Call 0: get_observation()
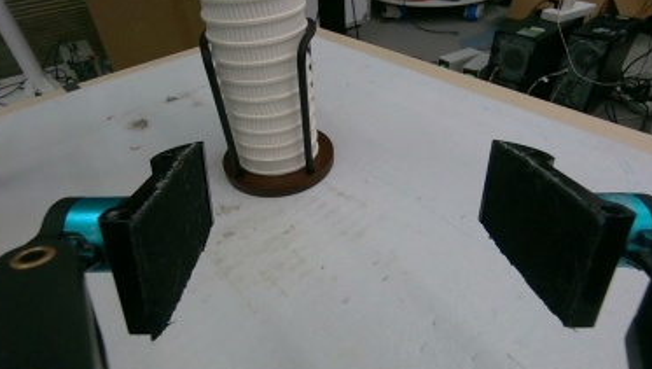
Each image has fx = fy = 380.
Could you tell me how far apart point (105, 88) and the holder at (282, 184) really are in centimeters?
About 37.7 cm.
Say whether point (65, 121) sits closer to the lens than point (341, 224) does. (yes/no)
No.
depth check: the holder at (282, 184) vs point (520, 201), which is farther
The holder at (282, 184).
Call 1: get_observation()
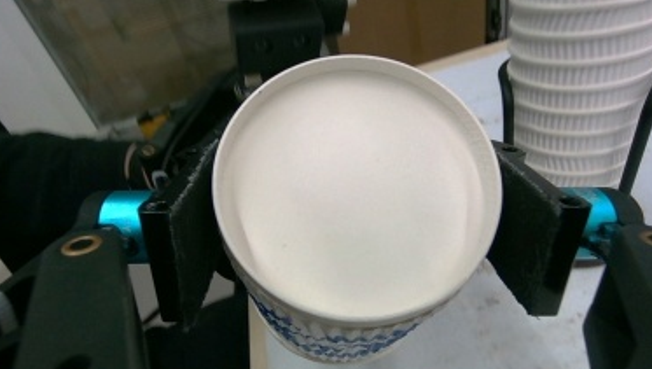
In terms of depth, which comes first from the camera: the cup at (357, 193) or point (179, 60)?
The cup at (357, 193) is closest.
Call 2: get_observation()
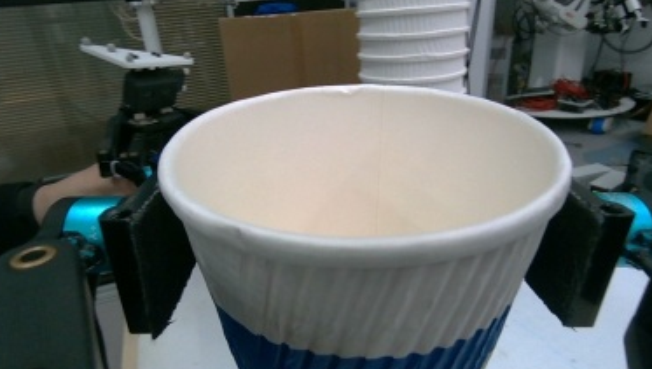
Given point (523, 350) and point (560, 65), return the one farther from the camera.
The more distant is point (560, 65).
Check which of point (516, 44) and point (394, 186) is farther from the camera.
That's point (516, 44).
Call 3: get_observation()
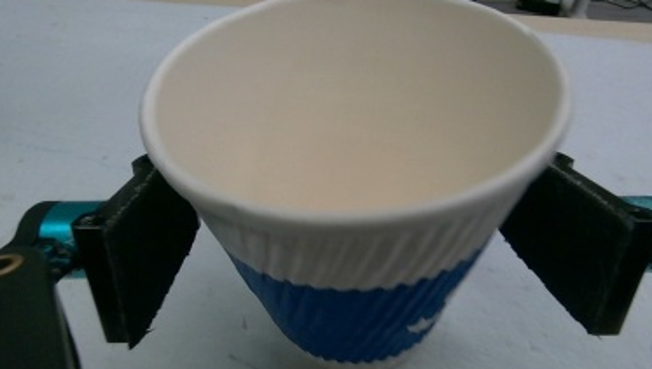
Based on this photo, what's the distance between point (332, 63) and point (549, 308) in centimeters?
Around 11.0 cm, point to point.
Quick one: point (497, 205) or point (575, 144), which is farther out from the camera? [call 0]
Looks like point (575, 144).
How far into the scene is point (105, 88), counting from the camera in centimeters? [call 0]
Around 53.9 cm.
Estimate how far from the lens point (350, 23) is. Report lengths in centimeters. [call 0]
Point (350, 23) sits about 240.8 cm away.
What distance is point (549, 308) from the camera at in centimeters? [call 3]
Its depth is about 13.1 cm.
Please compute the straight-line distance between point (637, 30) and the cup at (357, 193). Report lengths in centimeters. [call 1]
About 20.0 cm apart.
